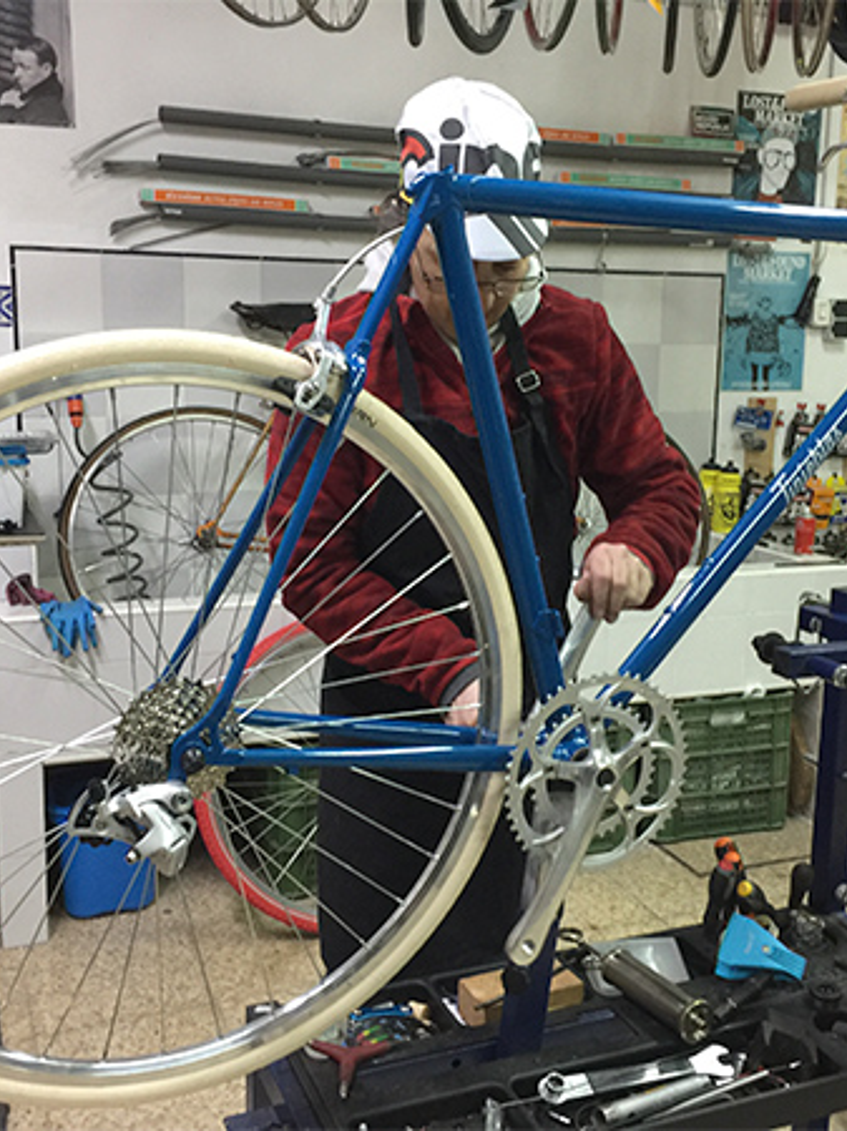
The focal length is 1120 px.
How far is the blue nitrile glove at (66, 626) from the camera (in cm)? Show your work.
Opposite edges: (39, 609), (101, 610)
Actual size parallel to the image plane ≈ 12.5 cm
Size in pixels = √((101 - 39)² + (610 - 609)²) = 62 px
Distance = focal length · actual size / size in pixels = 1120 · 12.5 / 62 = 225.8 cm
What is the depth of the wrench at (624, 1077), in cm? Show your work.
Opposite edges: (537, 1091), (734, 1060)
Actual size parallel to the image plane ≈ 18.9 cm
Size in pixels = √((734 - 537)² + (1091 - 1060)²) = 199 px
Distance = focal length · actual size / size in pixels = 1120 · 18.9 / 199 = 106.4 cm
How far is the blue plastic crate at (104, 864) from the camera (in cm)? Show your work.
Opposite edges: (70, 807), (70, 917)
Actual size parallel to the image plane ≈ 24.7 cm
Size in pixels = 917 - 807 = 110 px
Distance = focal length · actual size / size in pixels = 1120 · 24.7 / 110 = 251.5 cm
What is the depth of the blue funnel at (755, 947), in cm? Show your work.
Opposite edges: (716, 960), (806, 960)
Actual size parallel to the image plane ≈ 10.0 cm
Size in pixels = 806 - 716 = 90 px
Distance = focal length · actual size / size in pixels = 1120 · 10.0 / 90 = 124.4 cm
